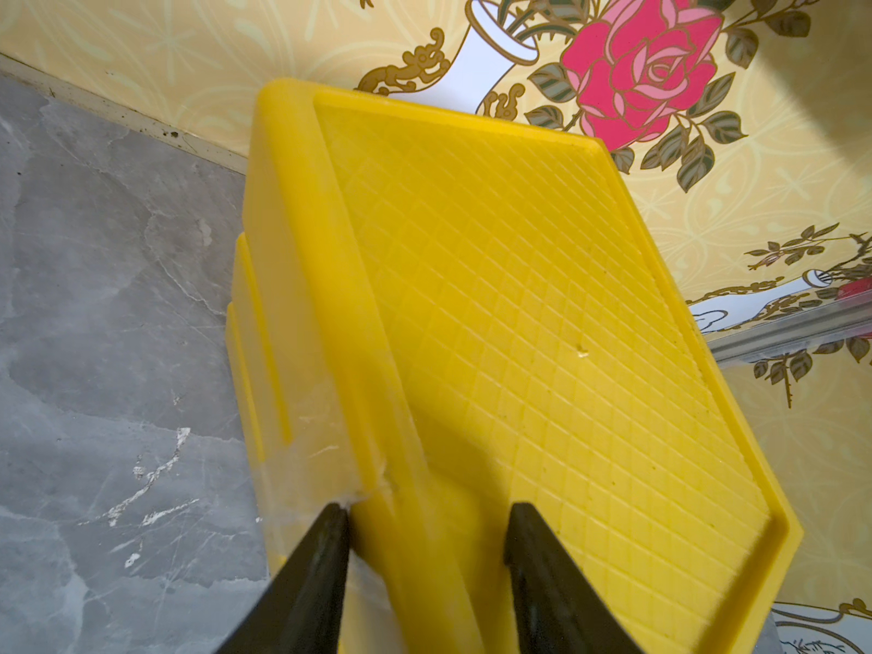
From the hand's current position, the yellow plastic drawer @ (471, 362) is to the right.
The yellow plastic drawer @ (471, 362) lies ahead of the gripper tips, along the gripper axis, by 1.2 inches.
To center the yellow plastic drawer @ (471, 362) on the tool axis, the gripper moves 0.6 inches to the right and 1.1 inches up.
